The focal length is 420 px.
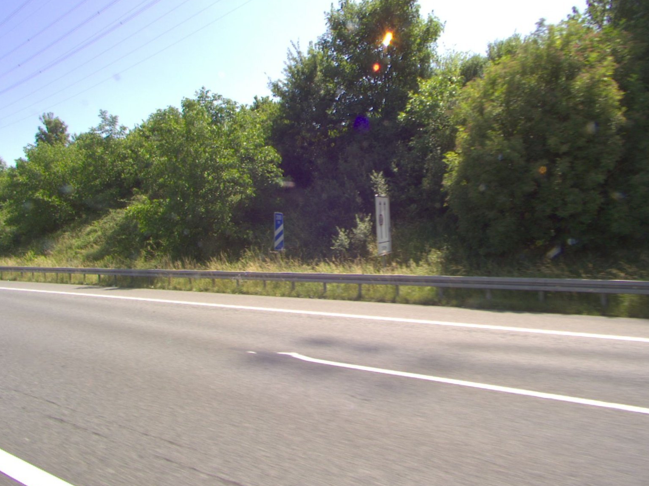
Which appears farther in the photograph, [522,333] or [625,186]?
[625,186]

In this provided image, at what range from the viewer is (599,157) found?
12.8 meters

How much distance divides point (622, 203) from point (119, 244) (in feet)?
87.6

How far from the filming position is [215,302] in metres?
12.6

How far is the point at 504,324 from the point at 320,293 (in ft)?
22.6

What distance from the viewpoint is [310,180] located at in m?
26.1

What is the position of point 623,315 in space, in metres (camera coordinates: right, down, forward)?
(6.96, 1.63, 9.66)

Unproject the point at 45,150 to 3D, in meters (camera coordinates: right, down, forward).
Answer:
(-22.86, -7.29, 34.39)

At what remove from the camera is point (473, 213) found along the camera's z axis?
1583 cm

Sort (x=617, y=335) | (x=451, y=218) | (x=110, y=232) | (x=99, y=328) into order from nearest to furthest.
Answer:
(x=617, y=335)
(x=99, y=328)
(x=451, y=218)
(x=110, y=232)

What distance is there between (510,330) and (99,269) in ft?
65.0

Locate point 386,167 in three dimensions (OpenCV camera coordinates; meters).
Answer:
(3.13, -3.63, 20.98)

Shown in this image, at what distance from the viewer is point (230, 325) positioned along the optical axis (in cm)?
865

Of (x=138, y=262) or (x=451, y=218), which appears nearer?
(x=451, y=218)

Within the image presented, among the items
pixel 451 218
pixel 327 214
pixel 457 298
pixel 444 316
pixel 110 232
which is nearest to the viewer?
pixel 444 316

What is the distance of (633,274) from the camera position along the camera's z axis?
12596 mm

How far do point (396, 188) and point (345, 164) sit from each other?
2.91 meters

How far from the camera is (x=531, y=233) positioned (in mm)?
14358

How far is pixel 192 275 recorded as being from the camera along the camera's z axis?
57.3ft

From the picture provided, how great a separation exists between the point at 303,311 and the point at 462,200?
8.16 metres

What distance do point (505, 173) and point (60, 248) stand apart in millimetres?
29317

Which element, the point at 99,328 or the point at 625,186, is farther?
the point at 625,186

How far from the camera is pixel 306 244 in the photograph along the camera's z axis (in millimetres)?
19725
